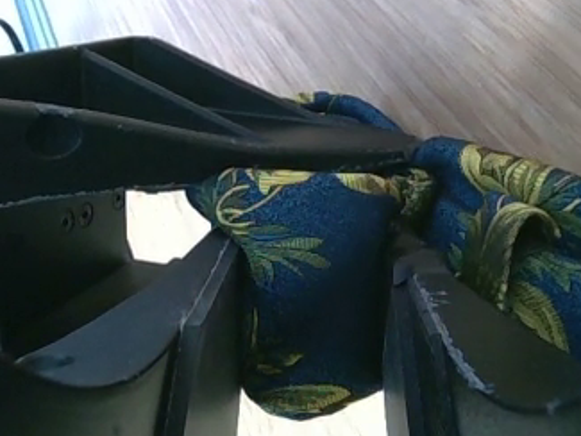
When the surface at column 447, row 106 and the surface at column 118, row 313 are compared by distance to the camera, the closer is the surface at column 118, row 313.
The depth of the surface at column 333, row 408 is 13 cm.
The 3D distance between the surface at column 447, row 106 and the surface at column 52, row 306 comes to 10 cm.
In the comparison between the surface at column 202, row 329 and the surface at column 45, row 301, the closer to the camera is the surface at column 202, row 329.
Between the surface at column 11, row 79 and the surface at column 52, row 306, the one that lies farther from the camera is the surface at column 52, row 306.
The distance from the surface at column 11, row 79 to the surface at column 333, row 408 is 9 cm.
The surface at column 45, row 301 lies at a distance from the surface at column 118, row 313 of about 8 cm.
